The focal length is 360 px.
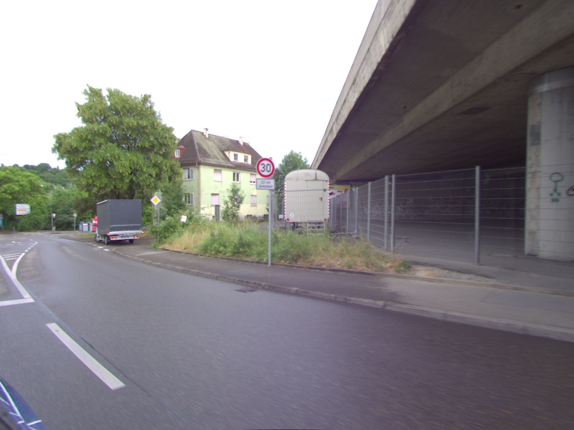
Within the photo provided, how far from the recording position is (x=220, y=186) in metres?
43.7

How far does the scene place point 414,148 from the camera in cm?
2018

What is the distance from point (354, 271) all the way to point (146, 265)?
8347 mm

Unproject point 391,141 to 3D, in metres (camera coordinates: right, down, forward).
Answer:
(5.35, -3.62, 18.14)

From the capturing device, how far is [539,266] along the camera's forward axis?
7407 mm

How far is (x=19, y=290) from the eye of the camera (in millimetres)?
8216

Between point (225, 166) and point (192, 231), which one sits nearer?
point (192, 231)

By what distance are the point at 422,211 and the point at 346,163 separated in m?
11.8

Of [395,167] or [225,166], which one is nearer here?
[395,167]

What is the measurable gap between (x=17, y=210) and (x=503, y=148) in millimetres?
72076

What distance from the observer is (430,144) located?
18873 millimetres

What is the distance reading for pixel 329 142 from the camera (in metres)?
23.8

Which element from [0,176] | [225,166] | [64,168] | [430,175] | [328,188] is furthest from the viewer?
[0,176]

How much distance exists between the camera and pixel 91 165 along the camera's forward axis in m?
30.3

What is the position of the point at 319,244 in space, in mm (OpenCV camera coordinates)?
(984, 862, 10629)

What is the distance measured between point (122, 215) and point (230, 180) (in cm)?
2015

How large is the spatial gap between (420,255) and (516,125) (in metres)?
8.86

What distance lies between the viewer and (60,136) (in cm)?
3165

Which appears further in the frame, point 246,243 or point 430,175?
point 430,175

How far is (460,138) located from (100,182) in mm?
27685

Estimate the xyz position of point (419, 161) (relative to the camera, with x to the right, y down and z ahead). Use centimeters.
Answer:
(960, -377, 2576)

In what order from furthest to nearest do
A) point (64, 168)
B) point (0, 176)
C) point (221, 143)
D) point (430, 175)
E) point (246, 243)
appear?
point (0, 176) > point (221, 143) > point (430, 175) > point (64, 168) > point (246, 243)

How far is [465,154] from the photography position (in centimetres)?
2273
